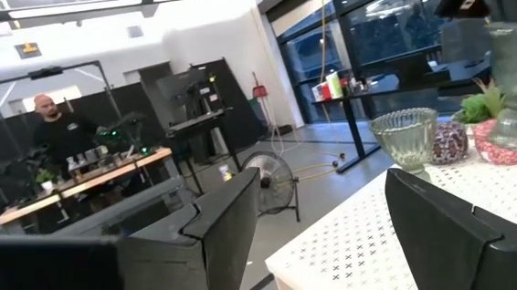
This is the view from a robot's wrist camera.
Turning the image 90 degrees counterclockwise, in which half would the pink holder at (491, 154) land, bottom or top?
top
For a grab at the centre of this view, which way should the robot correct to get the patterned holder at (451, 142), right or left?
right
